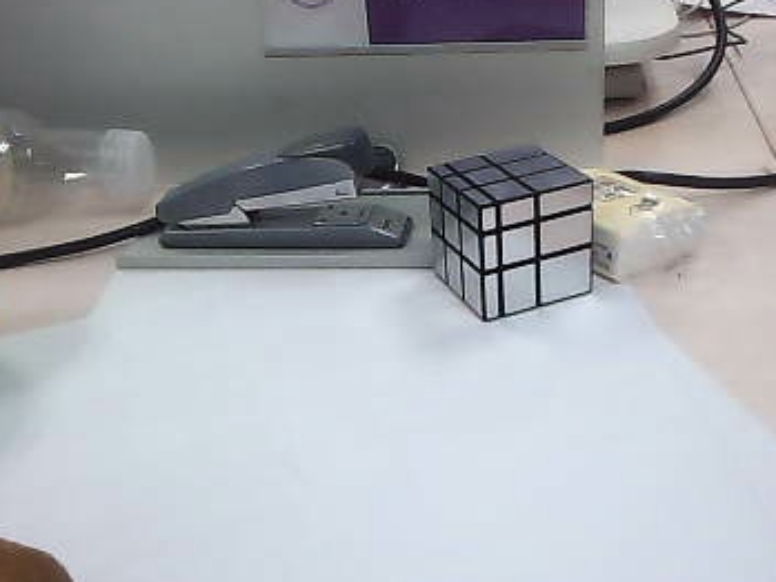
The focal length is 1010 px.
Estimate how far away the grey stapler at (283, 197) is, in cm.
53.5
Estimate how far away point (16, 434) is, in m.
0.412
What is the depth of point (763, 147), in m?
0.623
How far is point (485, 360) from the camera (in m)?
0.433
